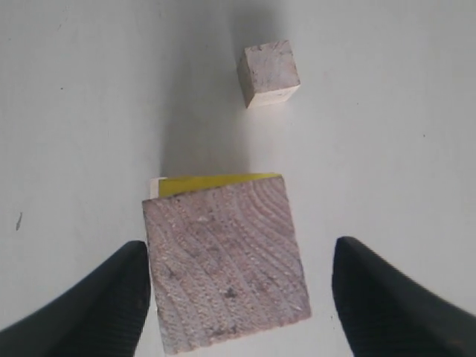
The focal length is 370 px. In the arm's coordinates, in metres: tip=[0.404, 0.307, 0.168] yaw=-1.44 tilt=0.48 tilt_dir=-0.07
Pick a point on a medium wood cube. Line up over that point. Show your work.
Medium wood cube: pixel (227, 268)
Spot straight below the gripper: (241, 267)
Offset right in the picture ≈ -0.005 m
Offset up in the picture ≈ 0.001 m
Picture right, in the arm's axes = (cos(yaw), sin(yaw)) = (cos(-1.44), sin(-1.44)) = (0.130, -0.991)
Picture up, in the arm's axes = (-sin(yaw), cos(yaw)) = (0.991, 0.130)
Move = offset right × picture right + offset up × picture up = -0.005 × (0.130, -0.991) + 0.001 × (0.991, 0.130) = (0.000, 0.005) m
New position = tip + move = (0.404, 0.307) + (0.000, 0.005) = (0.404, 0.312) m
Distance to move = √(0.000² + 0.005²) = 0.005 m
Lined up to begin with (within 0.02 m)? 0.005 < 0.02, so yes
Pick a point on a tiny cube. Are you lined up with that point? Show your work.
Tiny cube: pixel (268, 77)
Spot straight below the gripper: (241, 267)
Offset right in the picture ≈ 0.042 m
Offset up in the picture ≈ 0.123 m
Picture right, in the arm's axes = (cos(yaw), sin(yaw)) = (cos(-1.44), sin(-1.44)) = (0.130, -0.991)
Picture up, in the arm's axes = (-sin(yaw), cos(yaw)) = (0.991, 0.130)
Move = offset right × picture right + offset up × picture up = 0.042 × (0.130, -0.991) + 0.123 × (0.991, 0.130) = (0.127, -0.026) m
New position = tip + move = (0.404, 0.307) + (0.127, -0.026) = (0.531, 0.281) m
Distance to move = √(0.127² + (-0.026)²) = 0.130 m
Lined up (within 0.02 m)? 0.130 ≥ 0.02, so no
